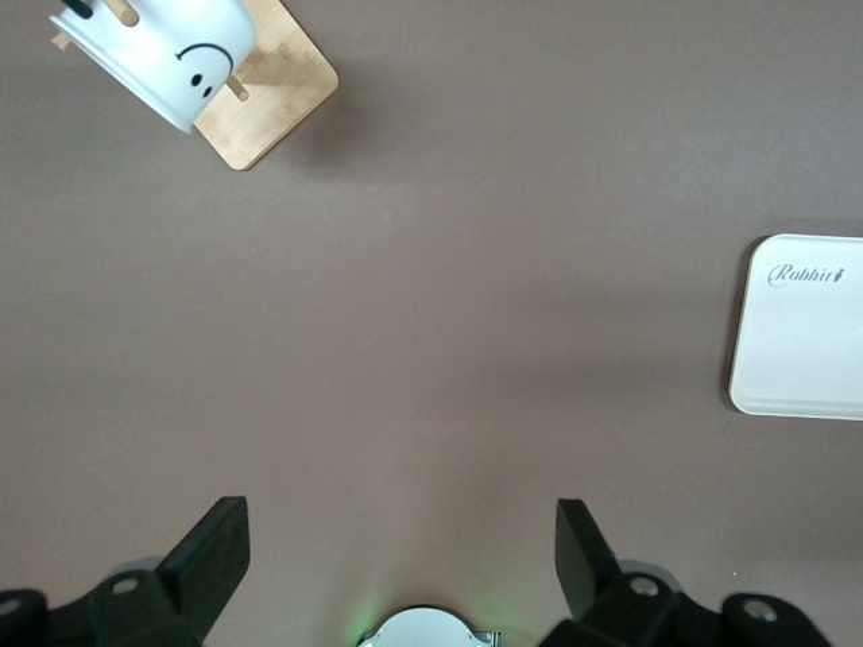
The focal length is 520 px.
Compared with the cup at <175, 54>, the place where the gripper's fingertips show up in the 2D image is lower.
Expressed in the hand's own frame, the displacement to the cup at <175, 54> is 0.154 m to the left, 0.220 m up and 0.181 m forward.
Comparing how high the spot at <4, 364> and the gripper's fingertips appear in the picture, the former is higher.
